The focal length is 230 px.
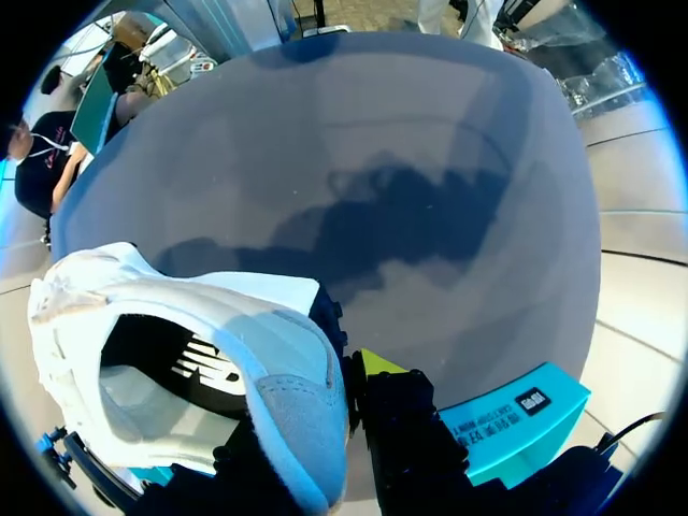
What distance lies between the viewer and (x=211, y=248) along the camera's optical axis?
10.48 inches

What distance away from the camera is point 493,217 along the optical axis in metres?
0.26

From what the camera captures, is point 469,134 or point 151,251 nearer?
point 469,134

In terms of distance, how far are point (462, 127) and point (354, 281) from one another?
10.36 inches

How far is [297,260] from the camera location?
266 mm

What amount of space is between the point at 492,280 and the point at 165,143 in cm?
54.6

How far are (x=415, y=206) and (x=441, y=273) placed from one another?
3.49 inches

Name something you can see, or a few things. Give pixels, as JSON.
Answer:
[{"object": "beige-and-white laced sneaker", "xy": [291, 399]}]

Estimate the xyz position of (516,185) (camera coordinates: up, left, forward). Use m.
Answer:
(0.116, -0.261, 0.251)

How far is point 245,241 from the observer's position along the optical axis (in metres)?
0.27

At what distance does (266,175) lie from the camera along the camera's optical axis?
256 millimetres

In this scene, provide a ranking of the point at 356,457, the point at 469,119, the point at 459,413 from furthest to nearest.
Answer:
the point at 356,457, the point at 459,413, the point at 469,119

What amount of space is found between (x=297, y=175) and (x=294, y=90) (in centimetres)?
13.3

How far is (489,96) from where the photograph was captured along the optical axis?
9.22 inches

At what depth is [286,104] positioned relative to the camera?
24.4 cm

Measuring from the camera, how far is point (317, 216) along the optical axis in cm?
26.1

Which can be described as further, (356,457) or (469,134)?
(356,457)

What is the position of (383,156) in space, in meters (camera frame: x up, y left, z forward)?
(0.129, -0.050, 0.252)
